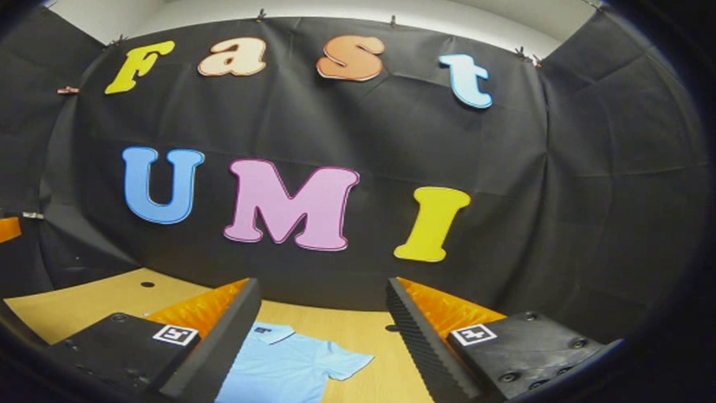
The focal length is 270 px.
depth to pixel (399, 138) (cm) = 71
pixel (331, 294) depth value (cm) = 79
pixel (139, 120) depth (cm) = 56
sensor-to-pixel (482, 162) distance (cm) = 75
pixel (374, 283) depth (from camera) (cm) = 79
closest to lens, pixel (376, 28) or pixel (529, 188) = pixel (376, 28)
